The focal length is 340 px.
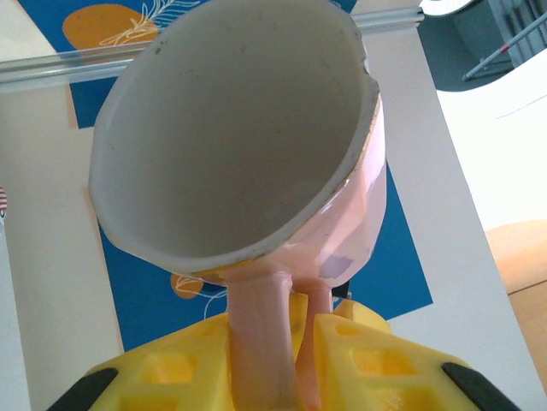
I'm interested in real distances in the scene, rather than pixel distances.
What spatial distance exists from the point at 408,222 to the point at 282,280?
2.362ft

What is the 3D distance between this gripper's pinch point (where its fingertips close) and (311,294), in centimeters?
2.1

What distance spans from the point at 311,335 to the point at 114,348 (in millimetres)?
605

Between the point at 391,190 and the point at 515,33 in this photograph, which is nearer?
the point at 391,190

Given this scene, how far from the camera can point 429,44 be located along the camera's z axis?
222.9cm

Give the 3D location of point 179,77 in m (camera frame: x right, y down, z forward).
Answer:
(-0.032, -0.043, 0.112)

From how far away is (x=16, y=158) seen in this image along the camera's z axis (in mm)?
616

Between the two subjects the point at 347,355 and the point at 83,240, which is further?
the point at 83,240

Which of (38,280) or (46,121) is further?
(46,121)

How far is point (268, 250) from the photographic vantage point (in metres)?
0.07

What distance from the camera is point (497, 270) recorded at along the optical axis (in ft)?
2.49

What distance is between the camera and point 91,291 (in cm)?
59.8

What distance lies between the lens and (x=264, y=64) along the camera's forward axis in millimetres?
114

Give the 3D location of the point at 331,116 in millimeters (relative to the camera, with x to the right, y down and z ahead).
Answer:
(20, -31, 117)

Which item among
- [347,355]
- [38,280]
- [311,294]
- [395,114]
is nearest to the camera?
[347,355]

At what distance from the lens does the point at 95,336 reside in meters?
0.59

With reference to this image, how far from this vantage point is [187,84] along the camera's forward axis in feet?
0.38

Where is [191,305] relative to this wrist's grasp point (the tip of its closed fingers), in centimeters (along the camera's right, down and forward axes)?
(-15.5, 15.2, 53.3)

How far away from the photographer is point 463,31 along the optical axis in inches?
91.05

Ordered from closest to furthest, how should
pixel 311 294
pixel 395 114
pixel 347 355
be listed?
1. pixel 347 355
2. pixel 311 294
3. pixel 395 114

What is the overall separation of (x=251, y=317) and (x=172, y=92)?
0.08 metres

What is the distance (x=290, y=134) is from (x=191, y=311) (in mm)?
566

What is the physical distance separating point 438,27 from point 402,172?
2.05m

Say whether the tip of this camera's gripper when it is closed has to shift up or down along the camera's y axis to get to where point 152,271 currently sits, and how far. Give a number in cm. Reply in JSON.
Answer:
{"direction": "down", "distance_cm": 8.8}

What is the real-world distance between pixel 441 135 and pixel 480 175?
3.984ft

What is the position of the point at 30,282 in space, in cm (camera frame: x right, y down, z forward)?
(-42.6, 13.5, 58.1)

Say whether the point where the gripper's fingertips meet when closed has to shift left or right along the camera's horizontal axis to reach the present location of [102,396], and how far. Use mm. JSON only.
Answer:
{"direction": "left", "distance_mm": 30}
